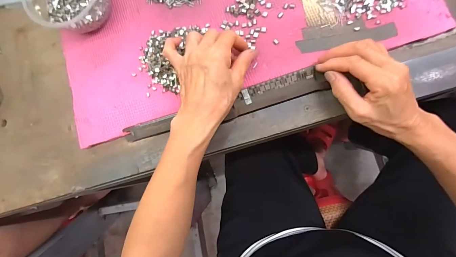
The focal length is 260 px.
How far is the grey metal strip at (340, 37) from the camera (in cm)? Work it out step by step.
Edges: (295, 42), (396, 27)
True span ≈ 13.4 cm
Span in pixels = sqrt((396 - 295)^2 + (42 - 27)^2) = 102 px
Depth = focal length * true span / span in pixels = 260 * 13.4 / 102 = 34.2 cm
